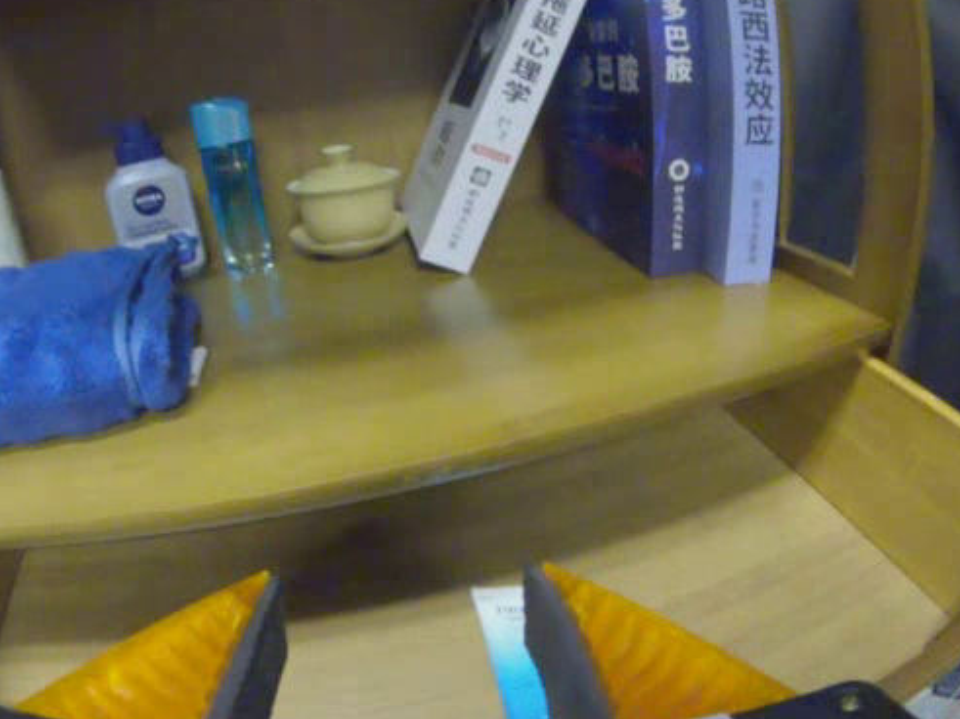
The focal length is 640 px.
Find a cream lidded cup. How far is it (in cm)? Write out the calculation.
Pixel: (345, 198)
Edge pixels: (292, 204), (396, 199)
Size in the image = √((396 − 292)² + (204 − 199)²) = 104 px
Physical size ≈ 7.1 cm
Depth = focal length × physical size ÷ size in the image = 640 × 7.1 ÷ 104 = 43.7 cm
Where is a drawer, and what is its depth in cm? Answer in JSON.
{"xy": [898, 471], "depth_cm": 24.9}
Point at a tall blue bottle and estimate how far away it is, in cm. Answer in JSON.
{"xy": [233, 182], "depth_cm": 41.8}
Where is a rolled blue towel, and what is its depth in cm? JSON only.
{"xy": [26, 350], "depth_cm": 24.3}
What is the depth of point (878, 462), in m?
0.263
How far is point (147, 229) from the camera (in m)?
0.433
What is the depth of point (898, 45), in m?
0.206
